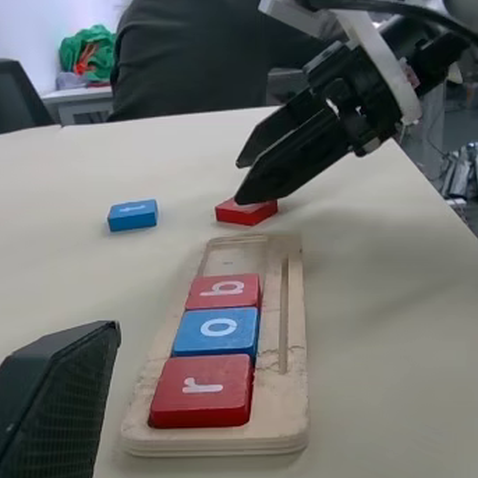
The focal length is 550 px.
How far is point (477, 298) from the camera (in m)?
0.238
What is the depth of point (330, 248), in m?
0.299
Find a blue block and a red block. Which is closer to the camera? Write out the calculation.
Blue block: pixel (208, 330), depth ≈ 20.7 cm
Red block: pixel (202, 390), depth ≈ 17.6 cm
Comparison: 17.6 < 20.7
Closer to the camera: red block
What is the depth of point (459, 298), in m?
0.239
